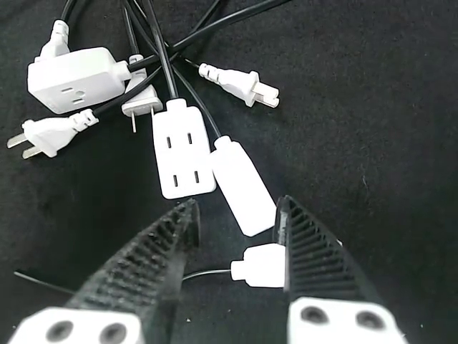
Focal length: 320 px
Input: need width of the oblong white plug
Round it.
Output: 2 cm.
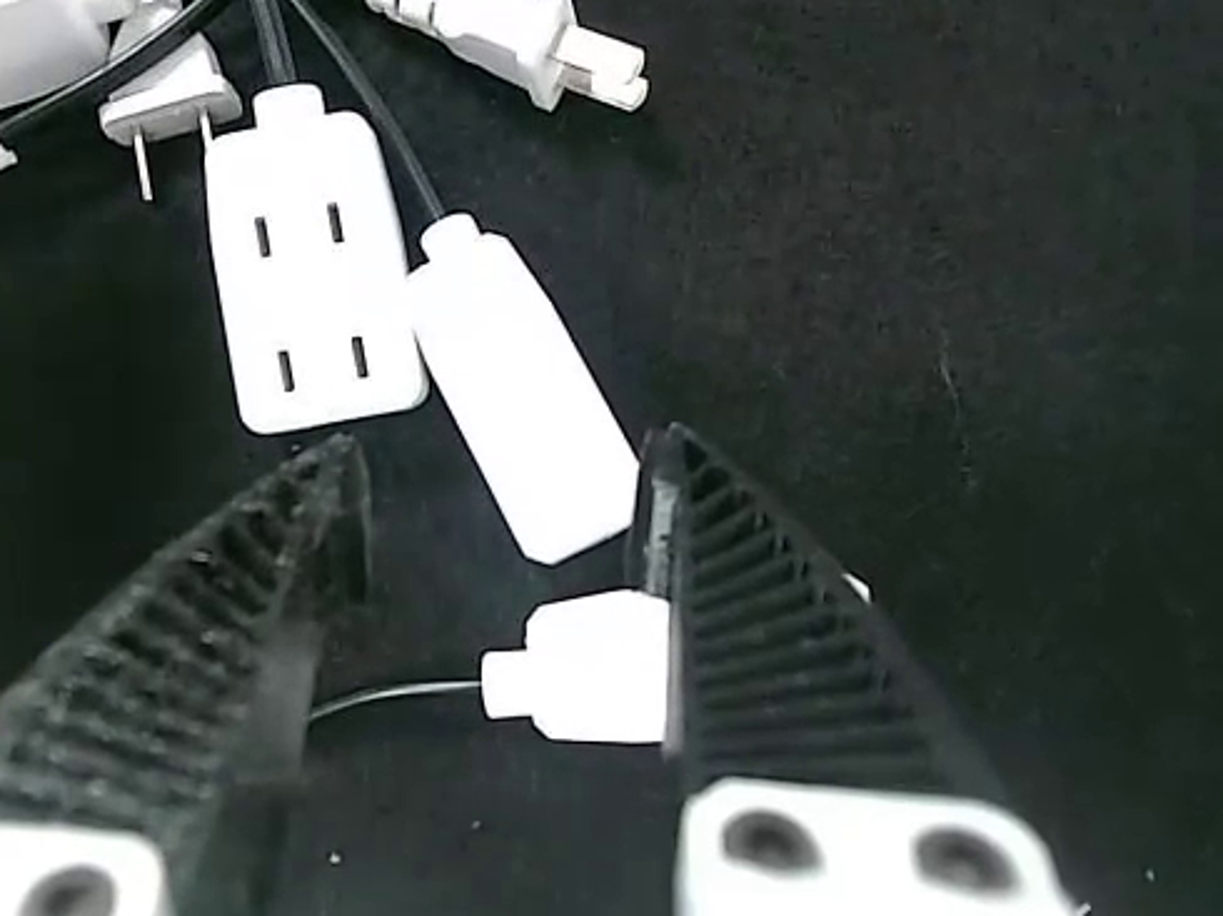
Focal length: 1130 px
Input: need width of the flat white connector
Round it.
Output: 2 cm.
